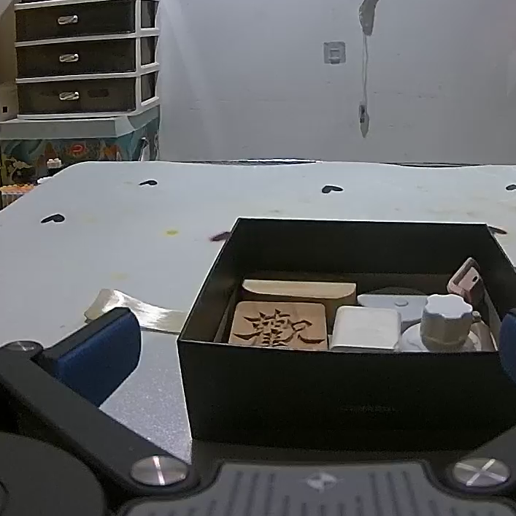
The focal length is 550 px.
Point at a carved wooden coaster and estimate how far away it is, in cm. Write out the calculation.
Position in the image: (258, 323)
Edges: (232, 323), (325, 326)
Span in pixels = √((325 − 232)² + (326 − 323)²) = 93 px
Real span ≈ 6.3 cm
Depth = focal length × real span ÷ span in pixels = 550 × 6.3 ÷ 93 = 37.3 cm
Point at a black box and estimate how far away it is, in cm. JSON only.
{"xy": [246, 395], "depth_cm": 26.5}
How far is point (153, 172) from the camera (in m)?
0.77
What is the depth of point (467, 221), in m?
0.61
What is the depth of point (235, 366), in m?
0.26
